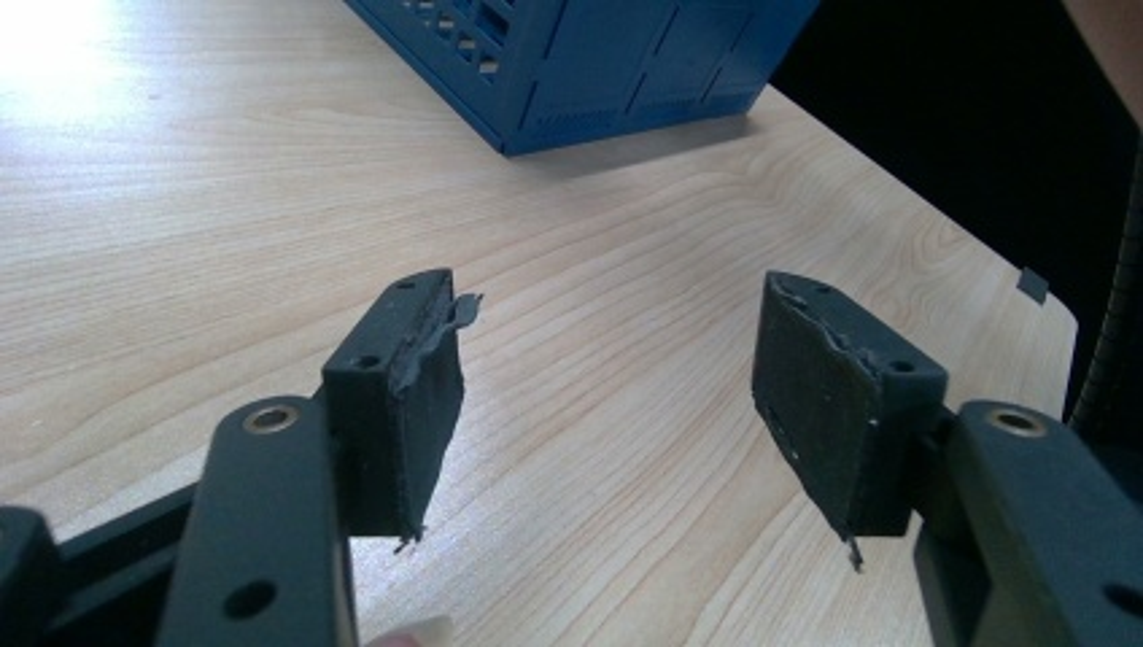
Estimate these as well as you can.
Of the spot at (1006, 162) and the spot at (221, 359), the spot at (221, 359) is lower.
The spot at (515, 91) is 3.2 centimetres above the tabletop.
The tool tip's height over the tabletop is 7.9 centimetres.
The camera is 15.3 centimetres above the tabletop.
